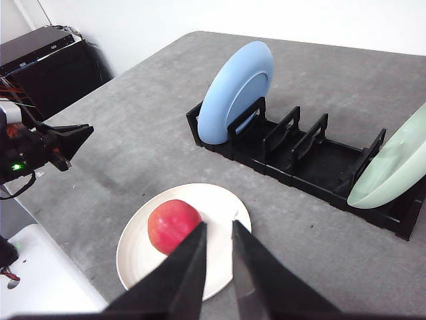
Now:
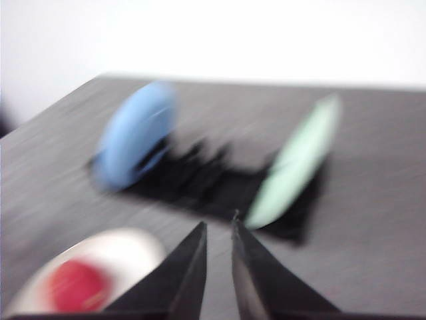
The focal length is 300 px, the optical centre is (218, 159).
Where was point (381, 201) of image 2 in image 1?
out of view
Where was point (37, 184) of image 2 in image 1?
[139, 128]
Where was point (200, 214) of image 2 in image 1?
[289, 183]
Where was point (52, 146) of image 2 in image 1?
[153, 94]
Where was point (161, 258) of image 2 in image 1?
[246, 217]
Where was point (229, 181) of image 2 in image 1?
[324, 154]
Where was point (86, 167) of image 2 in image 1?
[182, 118]
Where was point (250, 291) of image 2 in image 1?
on the gripper
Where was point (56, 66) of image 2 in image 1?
[159, 15]
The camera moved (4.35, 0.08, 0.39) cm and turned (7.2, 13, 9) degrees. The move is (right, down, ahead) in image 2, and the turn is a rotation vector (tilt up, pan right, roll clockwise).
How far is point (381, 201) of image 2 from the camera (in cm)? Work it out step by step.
Same point in image 1: out of view, so can't triangulate
Estimated depth ≈ 48.1 cm
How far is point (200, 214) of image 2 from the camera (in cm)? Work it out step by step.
Same point in image 1: (289, 183)
Lens distortion: small
Corrected for the turn = (289, 183) rotated by (-7.2, -13, -9) degrees = (226, 214)
Parallax in x = 226 − 200 = 26 px
Pixels from centre = 226 − 218 = 8 px
Depth = (focal length × move right − pixels from centre × move ahead) ÷ parallax = (300 × 4.35 − 8 × 0.39) ÷ 26 = (1305 − 3.12) ÷ 26 = 1301.88 ÷ 26 = 50.1 cm
